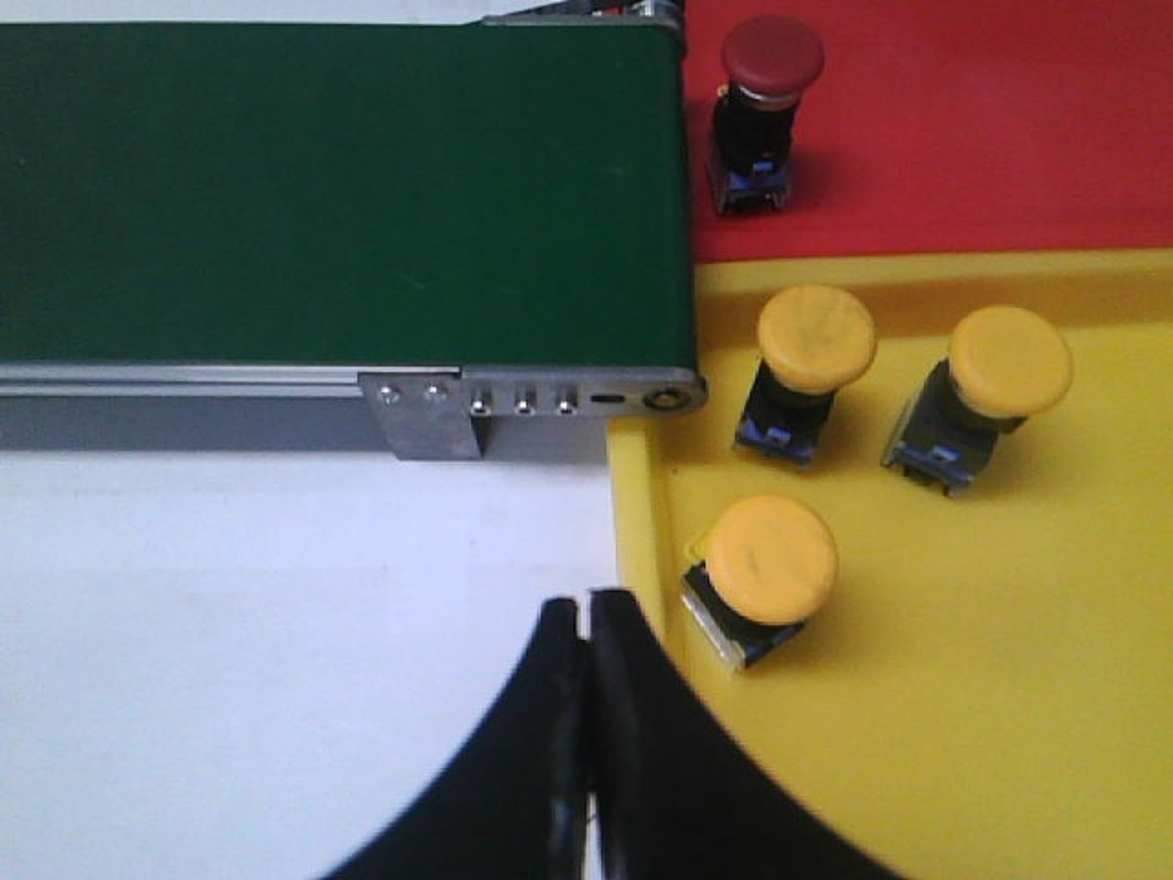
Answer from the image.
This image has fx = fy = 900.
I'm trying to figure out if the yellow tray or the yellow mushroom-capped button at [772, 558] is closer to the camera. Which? That would be the yellow mushroom-capped button.
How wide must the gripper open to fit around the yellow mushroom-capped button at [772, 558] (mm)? Probably around 37 millimeters.
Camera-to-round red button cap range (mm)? 338 millimeters.
